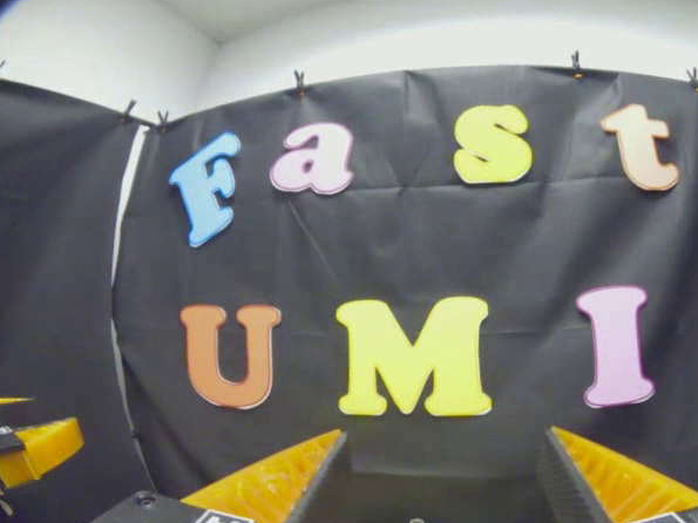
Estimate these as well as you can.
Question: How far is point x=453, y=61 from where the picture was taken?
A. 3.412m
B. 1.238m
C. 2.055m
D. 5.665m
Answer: B. 1.238m

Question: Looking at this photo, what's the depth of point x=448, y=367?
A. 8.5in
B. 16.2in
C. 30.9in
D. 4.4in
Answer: C. 30.9in

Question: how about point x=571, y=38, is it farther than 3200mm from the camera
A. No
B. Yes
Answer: A. No

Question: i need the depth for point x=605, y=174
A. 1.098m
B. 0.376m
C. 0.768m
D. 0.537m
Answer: C. 0.768m

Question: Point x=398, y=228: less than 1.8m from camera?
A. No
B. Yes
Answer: B. Yes

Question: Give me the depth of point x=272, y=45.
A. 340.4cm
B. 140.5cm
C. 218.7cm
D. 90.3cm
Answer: C. 218.7cm

